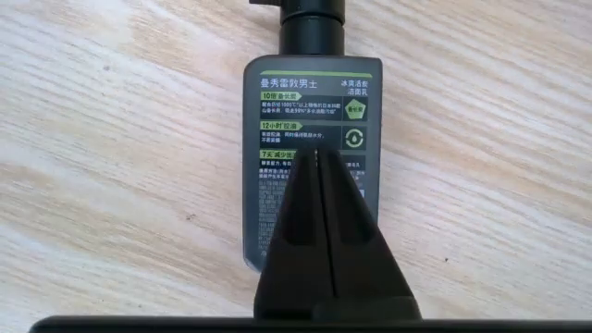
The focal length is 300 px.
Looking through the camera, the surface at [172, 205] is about 18 cm away.
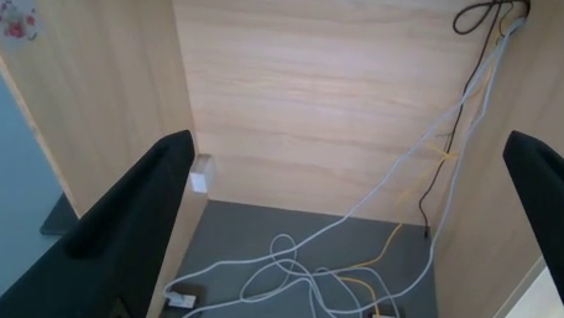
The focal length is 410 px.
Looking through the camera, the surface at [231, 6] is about 88 cm away.
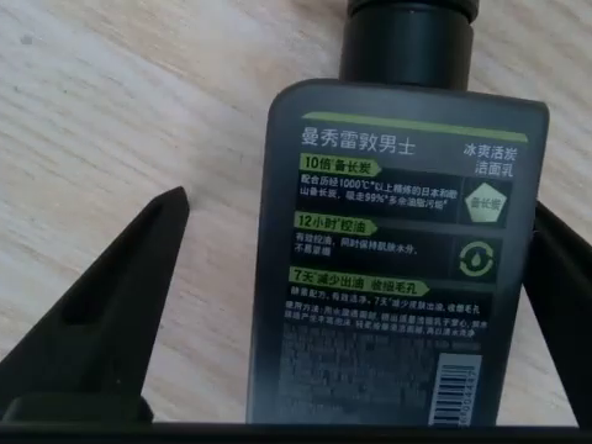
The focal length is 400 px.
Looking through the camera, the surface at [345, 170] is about 9 cm away.
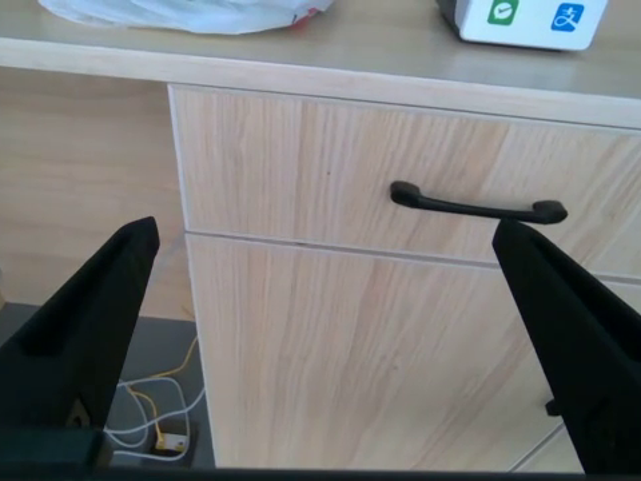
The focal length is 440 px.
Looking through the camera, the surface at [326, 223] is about 34 cm away.
